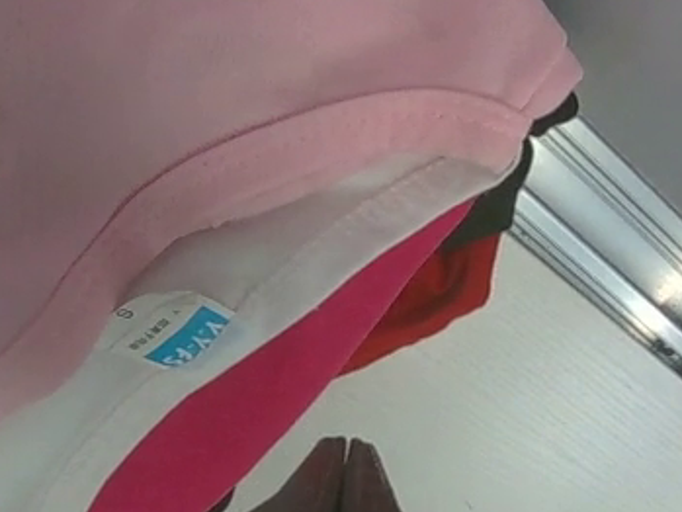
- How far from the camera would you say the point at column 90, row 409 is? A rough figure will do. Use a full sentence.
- Measured from the camera, the point at column 90, row 409 is 15 centimetres away.
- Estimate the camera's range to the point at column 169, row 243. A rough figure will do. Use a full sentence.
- The distance from the camera to the point at column 169, row 243 is 15 centimetres.
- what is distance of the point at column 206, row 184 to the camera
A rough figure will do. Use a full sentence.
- In camera coordinates, the point at column 206, row 184 has a depth of 15 centimetres.
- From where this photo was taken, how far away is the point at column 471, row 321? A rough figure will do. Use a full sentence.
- Relative to the camera, the point at column 471, row 321 sits at a depth of 34 centimetres.
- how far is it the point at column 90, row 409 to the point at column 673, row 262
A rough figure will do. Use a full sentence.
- A string stretched from the point at column 90, row 409 to the point at column 673, row 262 would measure 29 centimetres.
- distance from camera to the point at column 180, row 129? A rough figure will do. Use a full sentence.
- The point at column 180, row 129 has a depth from the camera of 15 centimetres.
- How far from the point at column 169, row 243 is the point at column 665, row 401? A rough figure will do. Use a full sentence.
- The vector from the point at column 665, row 401 to the point at column 169, row 243 has a length of 31 centimetres.
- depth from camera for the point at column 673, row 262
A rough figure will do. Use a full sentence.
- The distance between the lens and the point at column 673, row 262 is 35 centimetres.
